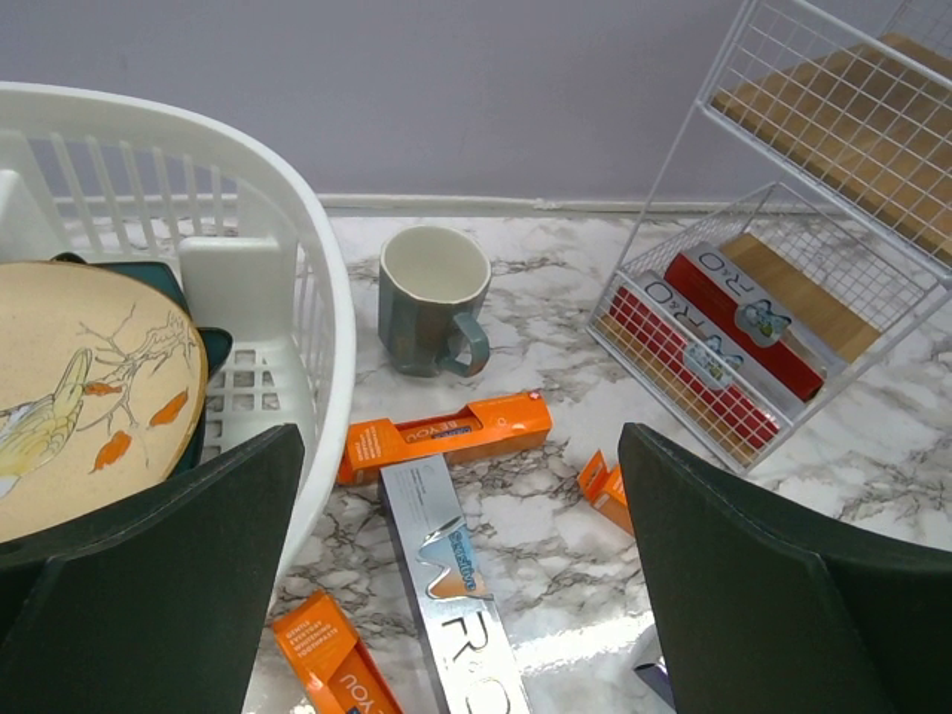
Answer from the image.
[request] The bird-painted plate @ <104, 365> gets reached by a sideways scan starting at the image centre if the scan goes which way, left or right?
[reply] left
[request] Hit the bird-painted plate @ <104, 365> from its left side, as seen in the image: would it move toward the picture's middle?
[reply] yes
